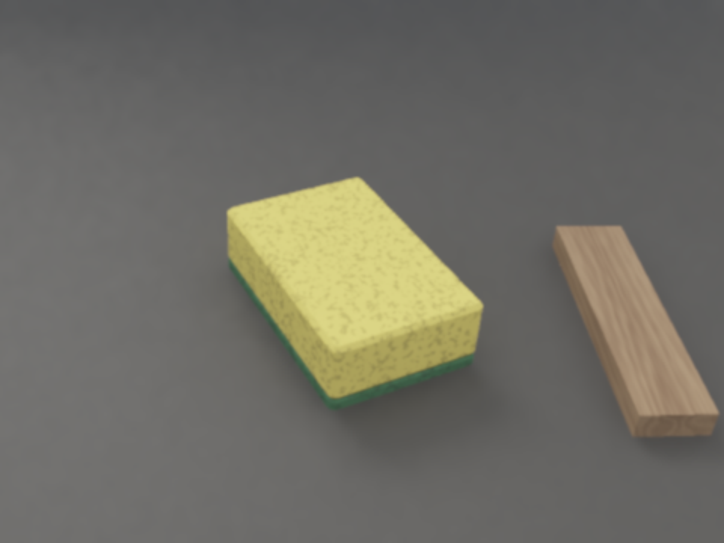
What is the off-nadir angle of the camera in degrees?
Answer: 53°
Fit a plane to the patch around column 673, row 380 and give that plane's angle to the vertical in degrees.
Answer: 90°
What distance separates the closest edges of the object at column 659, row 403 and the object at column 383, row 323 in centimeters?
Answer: 5.7 centimeters
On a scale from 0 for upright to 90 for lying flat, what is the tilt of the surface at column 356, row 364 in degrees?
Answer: 0°
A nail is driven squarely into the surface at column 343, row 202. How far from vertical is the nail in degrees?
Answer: 0°
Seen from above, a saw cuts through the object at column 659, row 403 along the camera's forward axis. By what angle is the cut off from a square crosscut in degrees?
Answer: 84°
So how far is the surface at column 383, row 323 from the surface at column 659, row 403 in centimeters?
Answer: 11.6 centimeters
